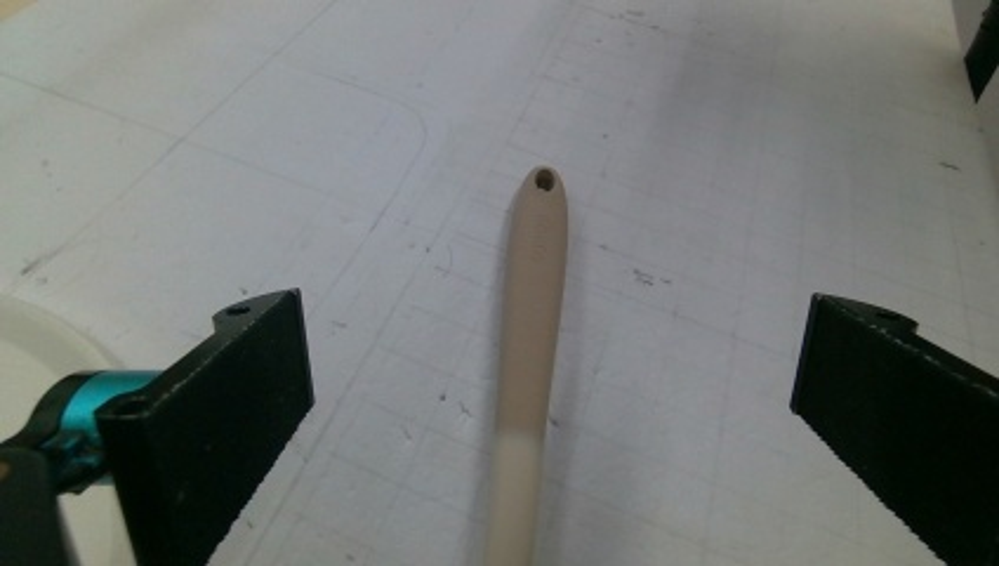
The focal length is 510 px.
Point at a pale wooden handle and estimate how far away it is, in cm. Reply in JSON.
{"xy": [538, 227], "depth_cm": 20.0}
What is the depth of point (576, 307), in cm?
20.0
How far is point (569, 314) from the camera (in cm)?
19.8
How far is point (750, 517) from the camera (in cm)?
16.3
